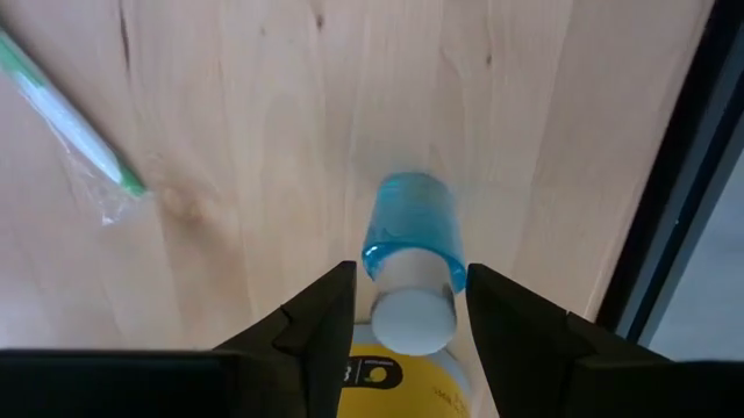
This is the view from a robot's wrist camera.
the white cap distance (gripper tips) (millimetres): 16
